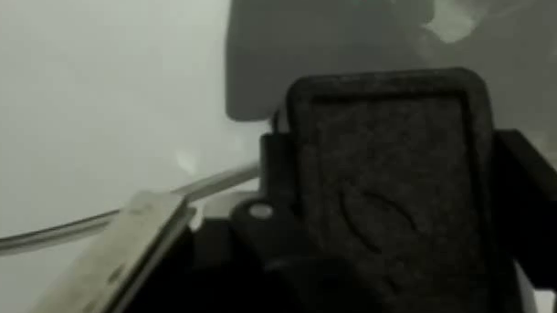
How far from the camera would you say the spot at (201, 244) is? Reply in plain English.

Close to 12.2 cm.

If I'm looking through this camera, how far away is the eraser at (394, 193)? Reply in plain English.

Looks like 15.7 cm.

Could you check if the spot at (267, 166) is closer to the camera than 36 cm?

yep

30 cm — is the spot at (363, 255) closer than that to the camera?

yep

Figure out the depth difference between the spot at (361, 245) and the closer spot at (329, 266)
Reply in plain English.

Approximately 5.4 cm.

Tell me how far into the scene the spot at (466, 221) sits, measured from the camera. Reply in plain English.

Somewhere near 15.5 cm.

